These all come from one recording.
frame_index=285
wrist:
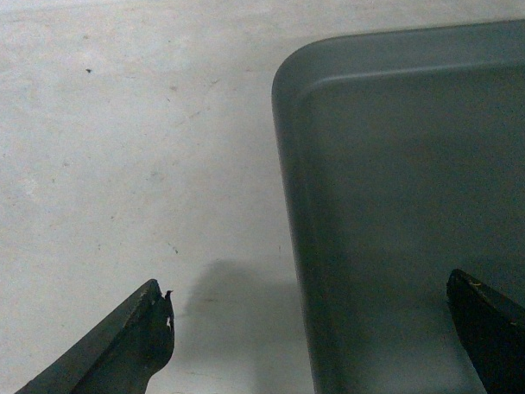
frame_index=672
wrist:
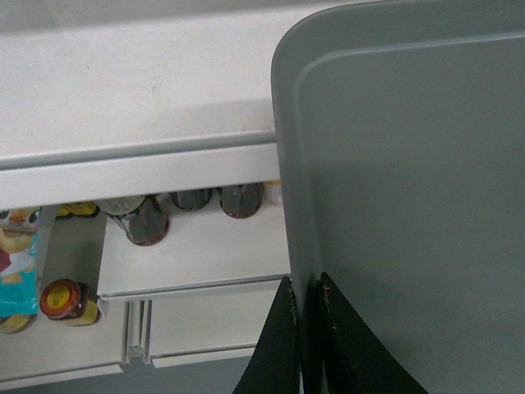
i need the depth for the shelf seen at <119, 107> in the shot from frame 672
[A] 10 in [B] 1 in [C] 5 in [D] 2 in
A
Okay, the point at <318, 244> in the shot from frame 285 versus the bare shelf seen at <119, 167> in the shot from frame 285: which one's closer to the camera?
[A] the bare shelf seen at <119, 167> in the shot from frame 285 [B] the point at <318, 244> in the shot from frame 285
B
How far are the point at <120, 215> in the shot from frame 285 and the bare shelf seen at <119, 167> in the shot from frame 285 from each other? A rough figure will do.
1 in
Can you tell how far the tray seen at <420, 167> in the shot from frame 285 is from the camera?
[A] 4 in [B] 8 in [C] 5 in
C
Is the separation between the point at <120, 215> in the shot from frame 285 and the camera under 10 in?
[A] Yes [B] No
A
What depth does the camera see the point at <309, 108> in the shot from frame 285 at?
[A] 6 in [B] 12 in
A
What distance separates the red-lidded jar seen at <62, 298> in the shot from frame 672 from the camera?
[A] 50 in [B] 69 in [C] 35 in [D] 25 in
D
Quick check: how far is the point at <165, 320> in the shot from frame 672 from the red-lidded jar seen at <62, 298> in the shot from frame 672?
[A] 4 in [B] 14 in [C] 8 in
C
